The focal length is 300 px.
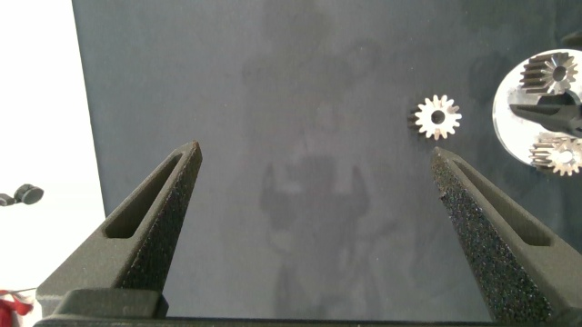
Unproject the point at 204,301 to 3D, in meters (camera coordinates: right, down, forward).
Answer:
(-0.118, 0.188, 0.399)

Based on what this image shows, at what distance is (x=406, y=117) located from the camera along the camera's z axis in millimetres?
364

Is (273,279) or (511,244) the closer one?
(511,244)

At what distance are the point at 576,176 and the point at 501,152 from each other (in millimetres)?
91

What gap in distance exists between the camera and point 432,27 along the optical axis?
35.6cm

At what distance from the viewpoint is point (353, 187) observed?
1.229 ft

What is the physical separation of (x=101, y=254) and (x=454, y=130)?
0.386 m

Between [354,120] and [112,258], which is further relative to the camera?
[354,120]

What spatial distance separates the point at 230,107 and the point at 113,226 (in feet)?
1.031

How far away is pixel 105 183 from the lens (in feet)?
1.307

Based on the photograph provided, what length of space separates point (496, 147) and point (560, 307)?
13.99 inches

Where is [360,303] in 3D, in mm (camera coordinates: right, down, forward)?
(91, 183, 382)

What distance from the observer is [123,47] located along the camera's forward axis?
385mm

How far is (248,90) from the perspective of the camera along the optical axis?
0.377 m

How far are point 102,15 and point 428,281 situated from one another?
0.547 metres

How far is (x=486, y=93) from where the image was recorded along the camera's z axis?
1.163ft

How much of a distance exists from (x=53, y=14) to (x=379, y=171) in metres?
0.478

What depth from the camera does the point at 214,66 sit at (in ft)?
1.240

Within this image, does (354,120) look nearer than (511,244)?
No

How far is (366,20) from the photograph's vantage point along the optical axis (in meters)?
0.361

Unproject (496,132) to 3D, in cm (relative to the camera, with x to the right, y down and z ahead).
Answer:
(25.1, -3.8, 35.7)
